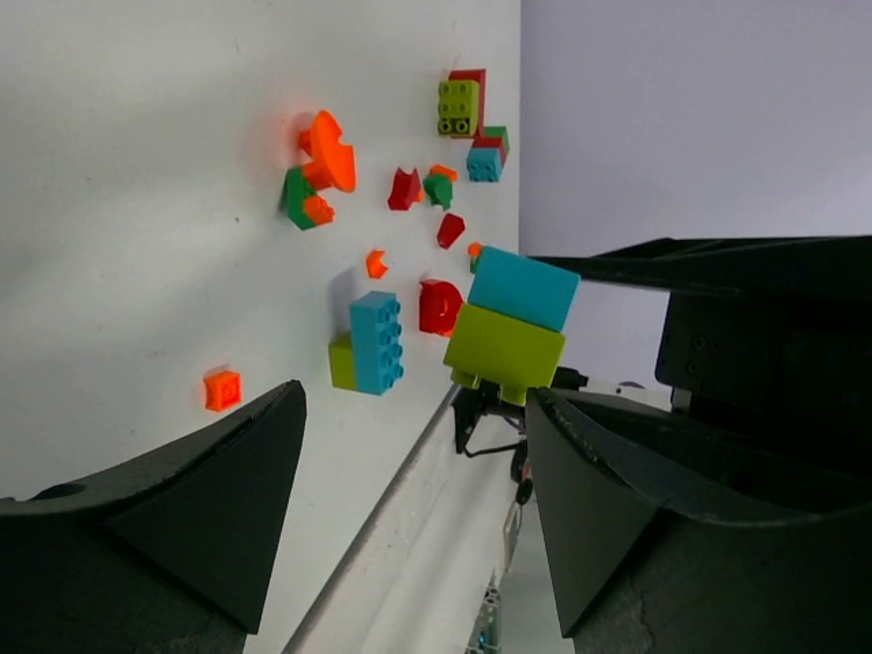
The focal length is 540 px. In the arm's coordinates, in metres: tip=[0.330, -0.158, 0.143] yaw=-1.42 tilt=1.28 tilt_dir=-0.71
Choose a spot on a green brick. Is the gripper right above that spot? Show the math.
Green brick: pixel (504, 350)
Spot straight below the gripper: (85, 345)
Gap right in the image ≈ 0.015 m
Gap up in the image ≈ 0.011 m
Image right, in the arm's axes = (cos(yaw), sin(yaw)) = (cos(-1.42), sin(-1.42)) = (0.150, -0.989)
Image up, in the arm's axes = (-sin(yaw), cos(yaw)) = (0.989, 0.150)
Move = gap right × image right + gap up × image up = 0.015 × (0.150, -0.989) + 0.011 × (0.989, 0.150) = (0.013, -0.013) m
New position = tip + move = (0.330, -0.158) + (0.013, -0.013) = (0.343, -0.171) m
Length of the move = √(0.013² + (-0.013)²) = 0.018 m
Lined up (within 0.02 m)? 0.018 < 0.02, so yes
